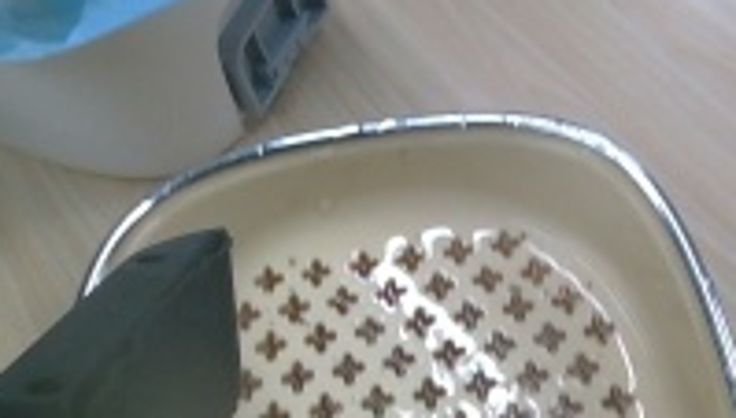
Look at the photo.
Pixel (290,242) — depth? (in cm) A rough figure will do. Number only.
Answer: 22
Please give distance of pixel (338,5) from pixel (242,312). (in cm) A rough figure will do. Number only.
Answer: 24
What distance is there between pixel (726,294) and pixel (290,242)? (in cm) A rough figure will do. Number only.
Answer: 18
